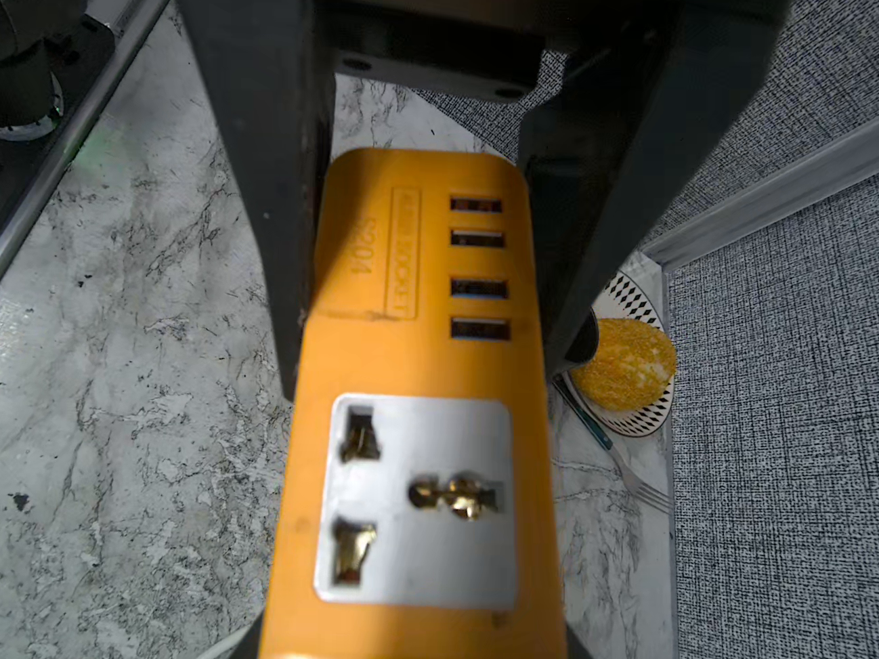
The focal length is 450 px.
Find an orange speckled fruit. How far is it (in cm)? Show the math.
Pixel: (626, 374)
Edges: (603, 408), (648, 324)
Span in pixels = sqrt((648 - 603)^2 + (408 - 324)^2) = 95 px
Real span: about 10.3 cm
Depth = focal length * real span / span in pixels = 450 * 10.3 / 95 = 48.8 cm
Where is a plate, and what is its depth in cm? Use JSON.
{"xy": [622, 301], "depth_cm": 60.7}
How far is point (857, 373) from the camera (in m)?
0.511
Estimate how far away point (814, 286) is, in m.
0.579
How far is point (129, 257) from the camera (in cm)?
34.5
